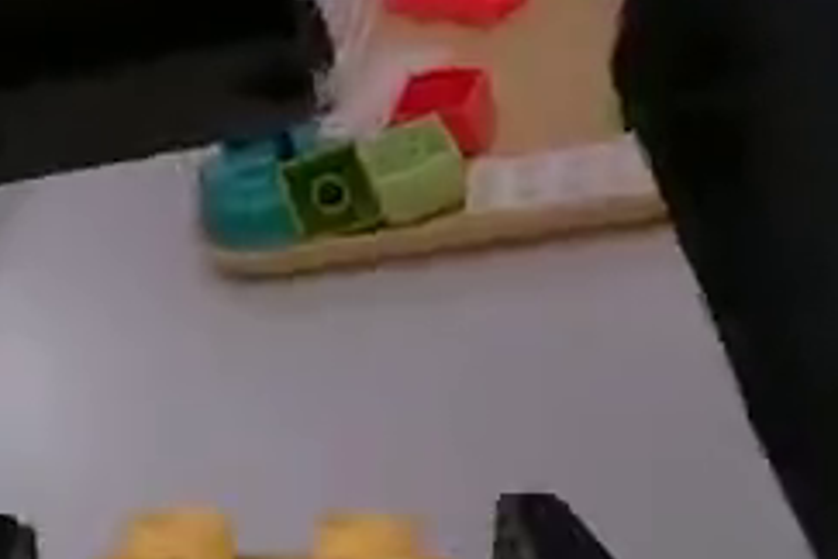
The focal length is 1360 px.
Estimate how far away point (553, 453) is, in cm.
37.9
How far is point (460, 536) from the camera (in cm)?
36.4
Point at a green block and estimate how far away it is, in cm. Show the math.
Pixel: (415, 160)
Edges: (397, 126), (435, 215)
Size in the image = √((435 − 397)² + (215 − 126)²) = 97 px
True size ≈ 3.6 cm
Depth = focal length × true size / size in the image = 1360 × 3.6 / 97 = 50.5 cm
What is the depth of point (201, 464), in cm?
42.2
